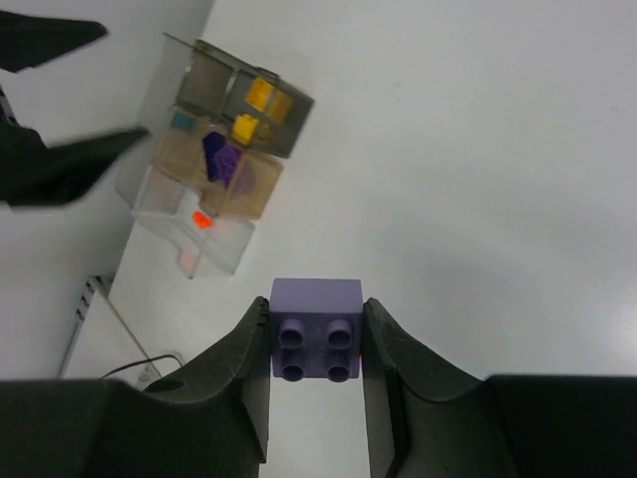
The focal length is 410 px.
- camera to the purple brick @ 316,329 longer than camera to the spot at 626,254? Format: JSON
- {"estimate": false}
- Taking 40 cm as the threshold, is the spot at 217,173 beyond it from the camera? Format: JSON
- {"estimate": true}
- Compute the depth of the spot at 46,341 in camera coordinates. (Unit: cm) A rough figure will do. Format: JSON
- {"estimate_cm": 76}
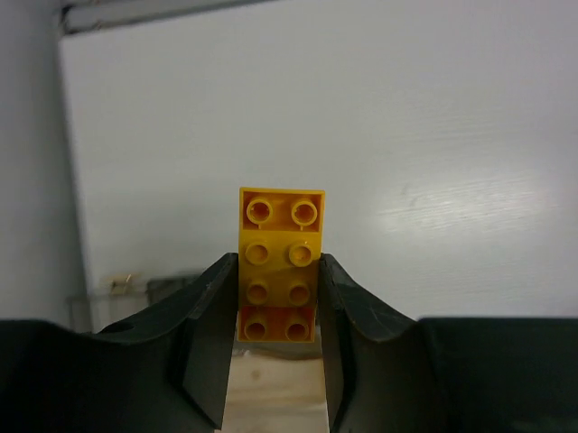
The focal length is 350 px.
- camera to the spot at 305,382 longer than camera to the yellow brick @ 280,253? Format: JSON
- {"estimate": true}
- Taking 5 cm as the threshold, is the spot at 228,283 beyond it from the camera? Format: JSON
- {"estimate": true}
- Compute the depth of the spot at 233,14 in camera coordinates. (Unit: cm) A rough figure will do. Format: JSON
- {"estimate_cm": 37}
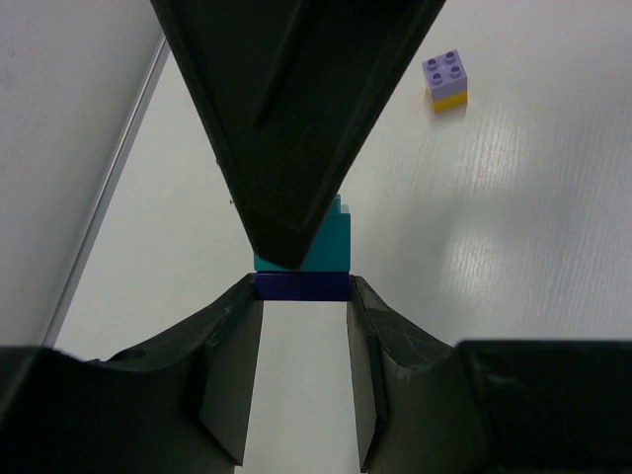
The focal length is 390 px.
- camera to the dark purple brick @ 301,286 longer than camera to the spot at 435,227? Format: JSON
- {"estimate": false}
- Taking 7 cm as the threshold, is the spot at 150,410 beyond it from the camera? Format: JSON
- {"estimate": false}
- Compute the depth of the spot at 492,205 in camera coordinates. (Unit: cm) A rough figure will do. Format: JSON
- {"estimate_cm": 33}
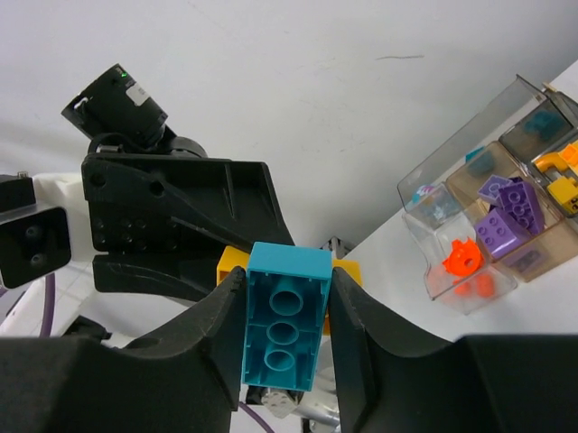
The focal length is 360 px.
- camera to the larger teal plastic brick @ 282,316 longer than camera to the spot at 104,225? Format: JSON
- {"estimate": false}
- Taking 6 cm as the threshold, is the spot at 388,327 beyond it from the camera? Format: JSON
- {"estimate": true}
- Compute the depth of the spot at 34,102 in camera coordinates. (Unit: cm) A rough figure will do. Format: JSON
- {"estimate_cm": 64}
